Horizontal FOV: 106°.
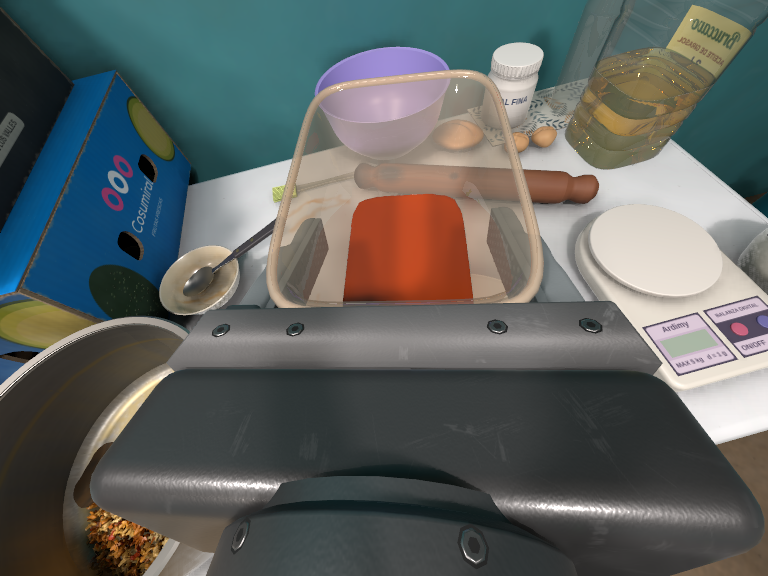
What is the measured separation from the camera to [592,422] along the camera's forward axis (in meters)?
0.050

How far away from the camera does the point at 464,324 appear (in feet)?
0.235

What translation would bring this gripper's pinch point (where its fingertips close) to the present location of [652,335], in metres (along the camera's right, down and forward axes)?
(0.286, 0.085, 0.164)

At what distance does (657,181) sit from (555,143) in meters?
0.166

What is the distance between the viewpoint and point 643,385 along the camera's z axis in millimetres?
55

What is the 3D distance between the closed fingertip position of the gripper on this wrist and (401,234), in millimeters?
34

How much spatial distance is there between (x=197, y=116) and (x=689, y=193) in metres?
0.858

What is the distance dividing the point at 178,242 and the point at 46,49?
1.099 feet

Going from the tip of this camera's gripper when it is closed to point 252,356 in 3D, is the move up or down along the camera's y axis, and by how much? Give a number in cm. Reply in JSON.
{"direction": "down", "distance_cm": 4.8}

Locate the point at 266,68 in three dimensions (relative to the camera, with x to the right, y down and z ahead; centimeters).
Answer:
(-21.5, -40.1, 53.6)

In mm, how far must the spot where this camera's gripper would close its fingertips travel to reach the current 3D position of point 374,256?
35

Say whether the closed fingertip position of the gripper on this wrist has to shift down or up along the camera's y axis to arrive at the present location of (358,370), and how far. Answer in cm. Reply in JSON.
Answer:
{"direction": "down", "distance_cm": 5.0}

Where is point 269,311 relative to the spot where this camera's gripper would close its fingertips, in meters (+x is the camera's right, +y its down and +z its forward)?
(-0.043, 0.039, -0.078)

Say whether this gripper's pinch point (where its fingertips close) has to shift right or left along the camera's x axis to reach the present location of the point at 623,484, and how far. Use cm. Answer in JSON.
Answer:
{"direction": "right", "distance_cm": 2.4}

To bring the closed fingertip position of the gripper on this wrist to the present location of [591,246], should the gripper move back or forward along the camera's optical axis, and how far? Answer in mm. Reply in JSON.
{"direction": "forward", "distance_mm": 215}

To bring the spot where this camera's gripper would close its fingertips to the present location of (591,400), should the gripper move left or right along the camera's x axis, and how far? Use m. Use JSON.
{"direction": "right", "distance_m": 0.027}

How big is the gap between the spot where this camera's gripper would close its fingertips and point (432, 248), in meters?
0.034

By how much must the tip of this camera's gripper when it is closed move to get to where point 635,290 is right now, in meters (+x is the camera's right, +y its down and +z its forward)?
(0.285, 0.035, 0.185)

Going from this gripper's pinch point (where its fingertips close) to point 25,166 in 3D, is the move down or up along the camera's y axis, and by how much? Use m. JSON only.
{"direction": "up", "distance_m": 0.112}

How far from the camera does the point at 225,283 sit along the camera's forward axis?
454 millimetres
